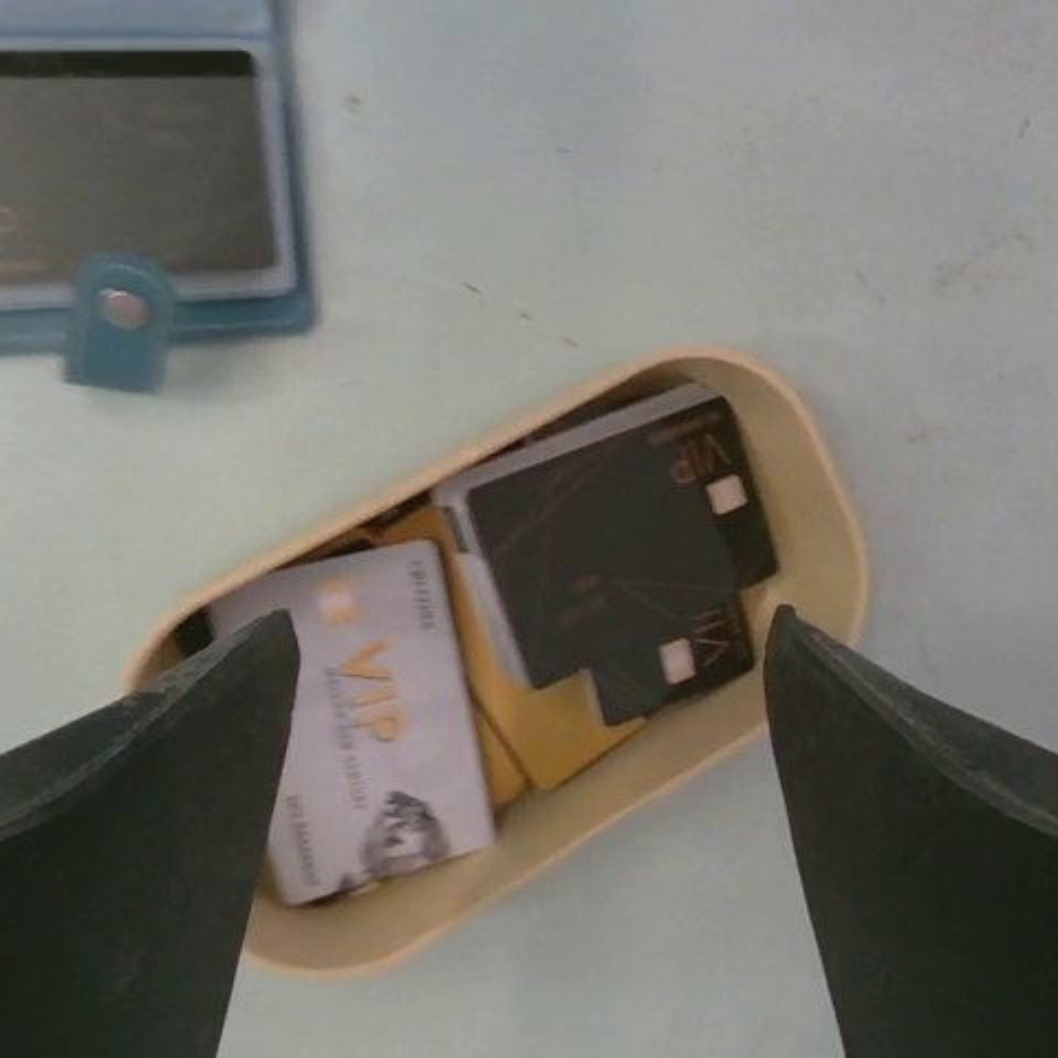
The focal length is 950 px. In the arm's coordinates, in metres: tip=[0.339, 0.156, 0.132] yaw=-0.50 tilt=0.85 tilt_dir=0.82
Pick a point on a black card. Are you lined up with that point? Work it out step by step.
Black card: at (65, 155)
Going straight down, the gripper lands at: (424, 567)
Error right in the picture ≈ -0.084 m
Error up in the picture ≈ 0.100 m
Picture right, in the arm's axes = (cos(yaw), sin(yaw)) = (cos(-0.50), sin(-0.50)) = (0.878, -0.479)
Picture up, in the arm's axes = (-sin(yaw), cos(yaw)) = (0.479, 0.878)
Move = error right · picture right + error up · picture up = -0.084 · (0.878, -0.479) + 0.100 · (0.479, 0.878) = (-0.026, 0.128) m
Target = tip + move = (0.339, 0.156) + (-0.026, 0.128) = (0.313, 0.284) m
Distance to move = √((-0.026)² + 0.128²) = 0.131 m
Lined up (within 0.02 m)? 0.131 ≥ 0.02, so no
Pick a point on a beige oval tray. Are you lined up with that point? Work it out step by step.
Beige oval tray: at (344, 937)
Going straight down, the gripper lands at: (424, 567)
Error right in the picture ≈ -0.022 m
Error up in the picture ≈ -0.091 m
Picture right, in the arm's axes = (cos(yaw), sin(yaw)) = (cos(-0.50), sin(-0.50)) = (0.878, -0.479)
Picture up, in the arm's axes = (-sin(yaw), cos(yaw)) = (0.479, 0.878)
Move = error right · picture right + error up · picture up = -0.022 · (0.878, -0.479) + (-0.091) · (0.479, 0.878) = (-0.063, -0.069) m
Target = tip + move = (0.339, 0.156) + (-0.063, -0.069) = (0.276, 0.087) m
Distance to move = √((-0.063)² + (-0.069)²) = 0.093 m
Lined up (within 0.02 m)? 0.093 ≥ 0.02, so no
